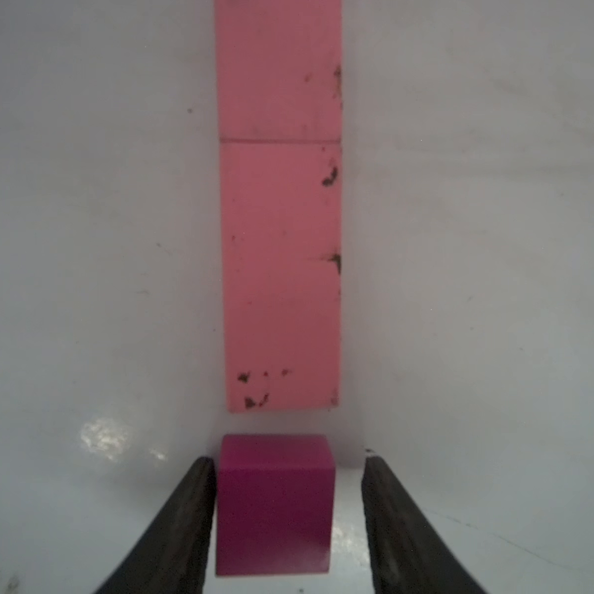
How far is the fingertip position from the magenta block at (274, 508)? The gap is 1.2 centimeters.
